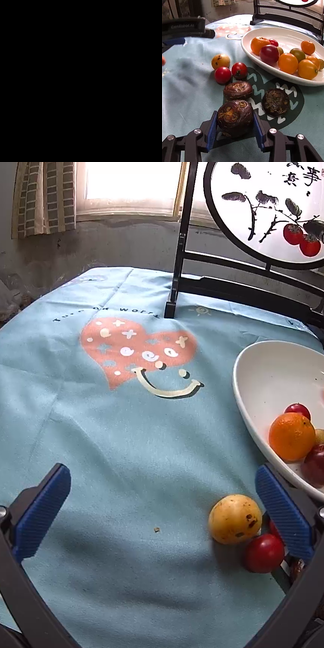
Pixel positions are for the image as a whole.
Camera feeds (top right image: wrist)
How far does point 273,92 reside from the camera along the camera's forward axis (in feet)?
0.42

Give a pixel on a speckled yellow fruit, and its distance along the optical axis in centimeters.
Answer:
[220,61], 17.9 centimeters

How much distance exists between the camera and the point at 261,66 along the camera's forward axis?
15.3 cm

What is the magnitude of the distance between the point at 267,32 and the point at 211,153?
33.7 cm

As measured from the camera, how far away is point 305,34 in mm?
350

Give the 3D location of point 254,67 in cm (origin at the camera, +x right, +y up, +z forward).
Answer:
(2.3, 2.7, 19.3)

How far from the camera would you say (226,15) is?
1119 mm

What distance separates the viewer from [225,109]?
106mm

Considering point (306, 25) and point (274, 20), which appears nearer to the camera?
point (306, 25)

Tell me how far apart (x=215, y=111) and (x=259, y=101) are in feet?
0.23

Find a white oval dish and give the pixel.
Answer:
(319, 79)

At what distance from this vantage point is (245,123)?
0.10 metres

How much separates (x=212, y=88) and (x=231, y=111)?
8.1cm

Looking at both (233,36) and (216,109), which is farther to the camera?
(233,36)

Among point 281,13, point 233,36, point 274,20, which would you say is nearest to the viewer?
point 233,36

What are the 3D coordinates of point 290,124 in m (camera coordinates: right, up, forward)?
(0.070, -0.061, 0.115)

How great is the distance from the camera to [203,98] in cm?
15.5

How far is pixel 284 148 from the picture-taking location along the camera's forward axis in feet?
0.17

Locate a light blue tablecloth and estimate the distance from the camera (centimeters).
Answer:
(182,96), 15.9 centimeters

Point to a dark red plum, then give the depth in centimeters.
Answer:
[269,54], 16.5 centimeters

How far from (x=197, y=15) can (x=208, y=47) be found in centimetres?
142.1
